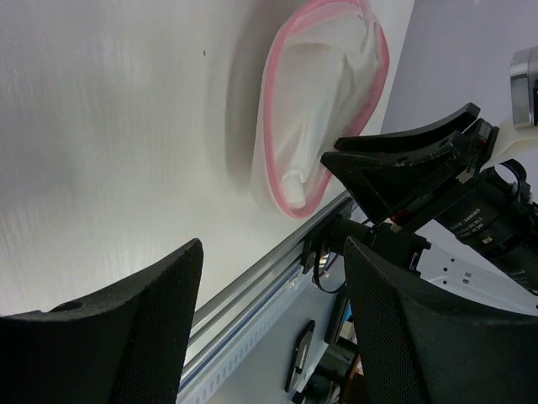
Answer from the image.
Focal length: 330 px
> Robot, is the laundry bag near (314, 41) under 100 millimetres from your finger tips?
No
